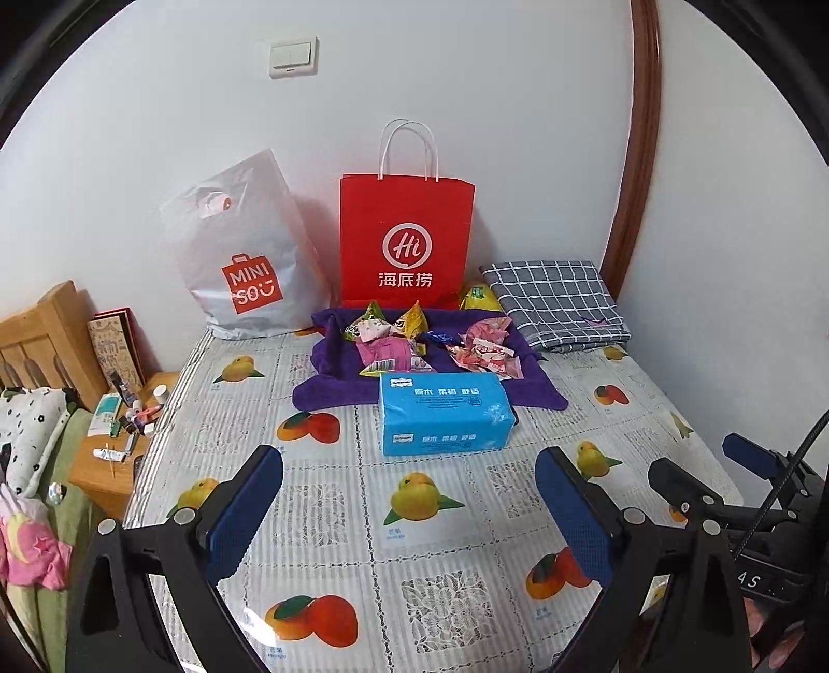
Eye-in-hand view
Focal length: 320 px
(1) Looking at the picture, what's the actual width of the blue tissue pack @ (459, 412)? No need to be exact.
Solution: 10 cm
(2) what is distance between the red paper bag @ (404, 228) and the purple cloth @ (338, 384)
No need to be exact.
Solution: 28 cm
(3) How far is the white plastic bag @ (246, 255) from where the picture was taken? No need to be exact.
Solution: 44 cm
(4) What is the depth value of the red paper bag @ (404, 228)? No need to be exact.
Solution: 50 cm
